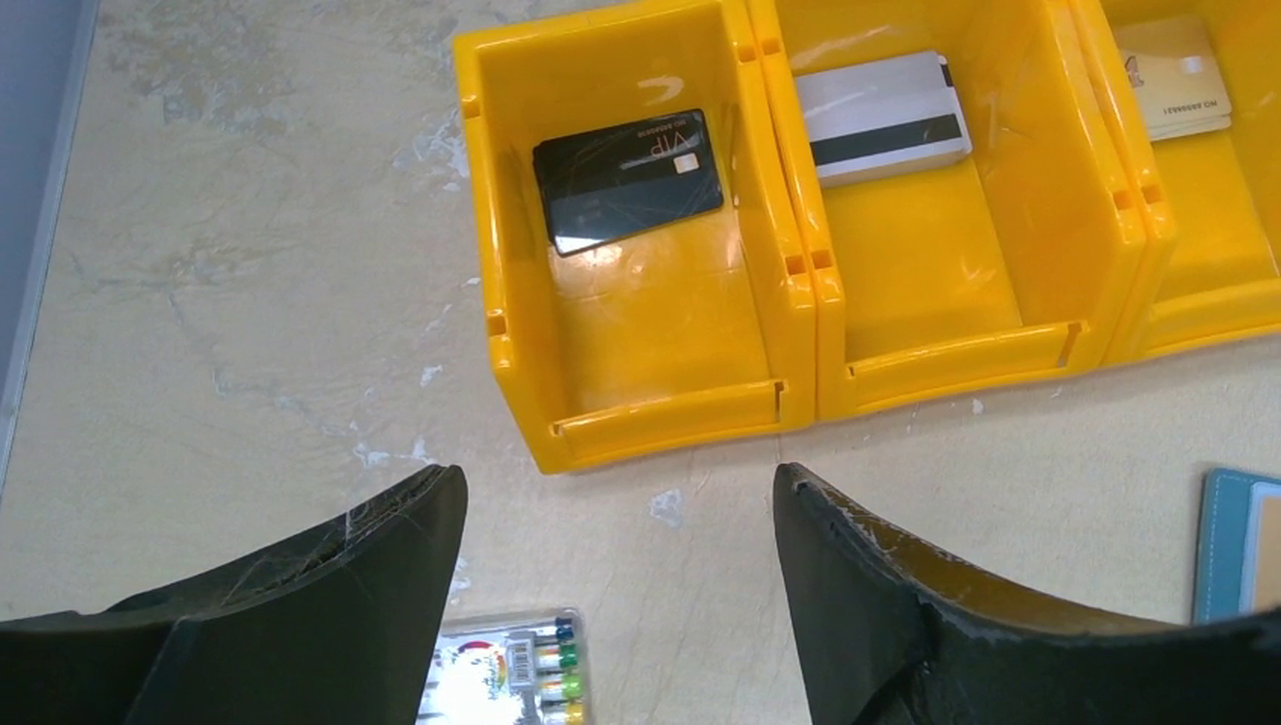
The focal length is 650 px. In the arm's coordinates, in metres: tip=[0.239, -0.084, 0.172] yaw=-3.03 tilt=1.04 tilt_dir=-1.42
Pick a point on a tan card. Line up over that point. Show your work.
Tan card: at (1166, 52)
Where the gripper would land: (656, 492)
Gap right in the picture ≈ 0.248 m
Gap up in the picture ≈ 0.208 m
Picture right, in the arm's axes = (cos(yaw), sin(yaw)) = (cos(-3.03), sin(-3.03)) = (-0.994, -0.111)
Picture up, in the arm's axes = (-sin(yaw), cos(yaw)) = (0.111, -0.994)
Move = gap right * picture right + gap up * picture up = 0.248 * (-0.994, -0.111) + 0.208 * (0.111, -0.994) = (-0.223, -0.234) m
New position = tip + move = (0.239, -0.084) + (-0.223, -0.234) = (0.016, -0.318) m
Distance to move = sqrt((-0.223)^2 + (-0.234)^2) = 0.323 m
Lined up before the move (within 0.02 m)? 0.323 >= 0.02, so no
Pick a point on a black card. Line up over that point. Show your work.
Black card: at (629, 180)
Where the gripper would land: (656, 492)
Gap right in the picture ≈ -0.013 m
Gap up in the picture ≈ 0.152 m
Picture right, in the arm's axes = (cos(yaw), sin(yaw)) = (cos(-3.03), sin(-3.03)) = (-0.994, -0.111)
Picture up, in the arm's axes = (-sin(yaw), cos(yaw)) = (0.111, -0.994)
Move = gap right * picture right + gap up * picture up = -0.013 * (-0.994, -0.111) + 0.152 * (0.111, -0.994) = (0.030, -0.150) m
New position = tip + move = (0.239, -0.084) + (0.030, -0.150) = (0.269, -0.234) m
Distance to move = sqrt(0.030^2 + (-0.150)^2) = 0.153 m
Lined up before the move (within 0.02 m)? 0.153 >= 0.02, so no
